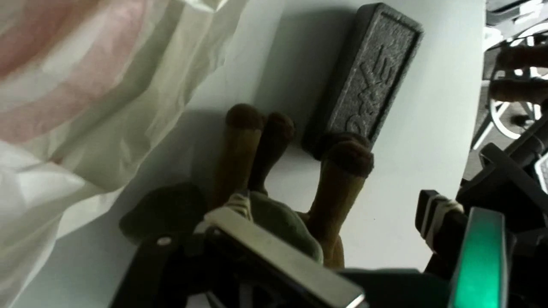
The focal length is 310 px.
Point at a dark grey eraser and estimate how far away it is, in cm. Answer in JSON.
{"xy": [385, 35], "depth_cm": 23.6}
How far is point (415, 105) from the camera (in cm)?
29.5
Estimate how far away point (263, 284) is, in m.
0.09
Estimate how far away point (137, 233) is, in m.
0.24
